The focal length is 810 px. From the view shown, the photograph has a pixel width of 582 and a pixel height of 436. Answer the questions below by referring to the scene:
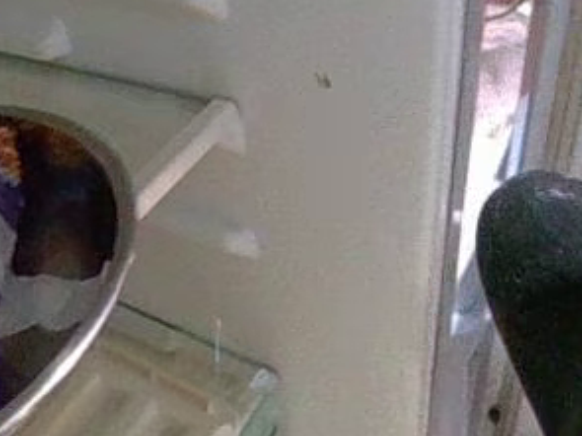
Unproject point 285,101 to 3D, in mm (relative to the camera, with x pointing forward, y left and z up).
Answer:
(303, 3, 45)

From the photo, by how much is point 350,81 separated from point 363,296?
11.3cm

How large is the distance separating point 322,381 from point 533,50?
22.2cm

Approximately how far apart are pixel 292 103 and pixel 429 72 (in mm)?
57

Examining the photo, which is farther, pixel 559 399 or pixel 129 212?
pixel 129 212

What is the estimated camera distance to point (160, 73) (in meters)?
0.32

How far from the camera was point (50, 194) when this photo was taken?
0.805 ft

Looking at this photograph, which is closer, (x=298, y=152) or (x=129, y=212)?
(x=129, y=212)

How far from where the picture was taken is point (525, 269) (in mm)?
93

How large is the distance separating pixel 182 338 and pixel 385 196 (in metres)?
0.19

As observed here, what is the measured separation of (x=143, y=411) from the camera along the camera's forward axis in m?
0.44

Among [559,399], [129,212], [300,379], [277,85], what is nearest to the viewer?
[559,399]

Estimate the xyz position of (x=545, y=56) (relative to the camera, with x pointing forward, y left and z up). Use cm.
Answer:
(25.5, -7.8, 5.1)

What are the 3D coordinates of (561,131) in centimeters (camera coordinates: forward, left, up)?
(26.7, -8.6, 2.8)

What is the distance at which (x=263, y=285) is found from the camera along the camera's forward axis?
1.277 feet

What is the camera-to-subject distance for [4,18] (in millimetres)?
340

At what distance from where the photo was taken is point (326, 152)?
0.31 metres

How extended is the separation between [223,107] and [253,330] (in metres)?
0.15

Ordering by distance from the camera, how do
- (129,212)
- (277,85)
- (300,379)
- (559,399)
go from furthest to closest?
(300,379), (277,85), (129,212), (559,399)

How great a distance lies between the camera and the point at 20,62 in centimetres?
35.6

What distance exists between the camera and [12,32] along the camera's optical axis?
344mm

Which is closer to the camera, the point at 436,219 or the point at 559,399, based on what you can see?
the point at 559,399

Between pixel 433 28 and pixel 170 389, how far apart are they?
0.898 feet
